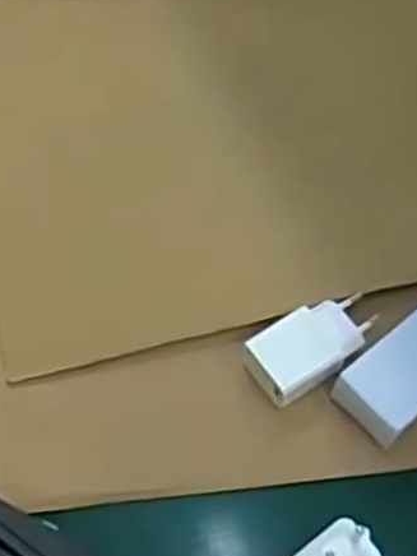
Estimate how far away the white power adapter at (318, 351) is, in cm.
48.2
